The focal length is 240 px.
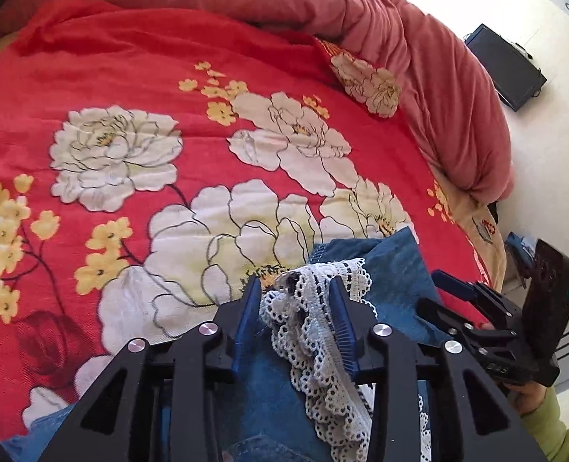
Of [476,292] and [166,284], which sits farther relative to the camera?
[476,292]

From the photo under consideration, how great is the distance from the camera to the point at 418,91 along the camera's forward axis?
44.5 cm

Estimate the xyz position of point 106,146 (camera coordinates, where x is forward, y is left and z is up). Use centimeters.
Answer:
(13.4, 13.1, 6.0)

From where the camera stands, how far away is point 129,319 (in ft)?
0.32

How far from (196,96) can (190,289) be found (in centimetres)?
19.2

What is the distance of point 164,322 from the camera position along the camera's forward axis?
10.5cm

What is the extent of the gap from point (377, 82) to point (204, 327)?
0.45m

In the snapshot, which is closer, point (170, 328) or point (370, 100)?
point (170, 328)

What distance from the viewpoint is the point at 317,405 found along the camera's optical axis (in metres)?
0.10

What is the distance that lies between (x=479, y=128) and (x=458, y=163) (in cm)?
11.8

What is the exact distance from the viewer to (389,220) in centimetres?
25.6

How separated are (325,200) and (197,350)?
176 millimetres

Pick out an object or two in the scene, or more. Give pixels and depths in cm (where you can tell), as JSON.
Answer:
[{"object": "white lace strip", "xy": [325, 329]}, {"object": "red flower blanket", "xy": [136, 93], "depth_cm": 17.2}]

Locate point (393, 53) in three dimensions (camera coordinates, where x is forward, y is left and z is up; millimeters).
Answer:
(403, -245, 405)

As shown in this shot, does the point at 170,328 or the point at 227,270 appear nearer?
the point at 170,328

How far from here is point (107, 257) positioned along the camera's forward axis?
0.11 meters

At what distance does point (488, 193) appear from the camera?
51.3 cm

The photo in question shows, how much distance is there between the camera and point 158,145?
6.26 inches
